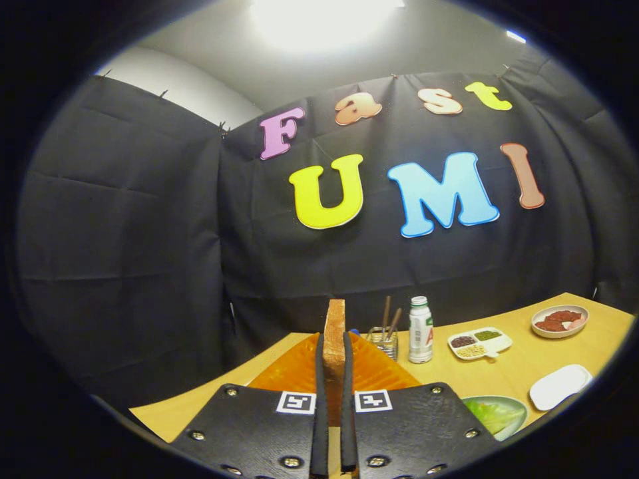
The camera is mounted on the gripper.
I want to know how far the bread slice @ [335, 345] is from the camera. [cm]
11.6 centimeters
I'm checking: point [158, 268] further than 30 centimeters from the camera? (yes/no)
yes
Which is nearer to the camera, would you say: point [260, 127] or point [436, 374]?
point [436, 374]
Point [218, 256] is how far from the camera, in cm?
100.3 centimeters
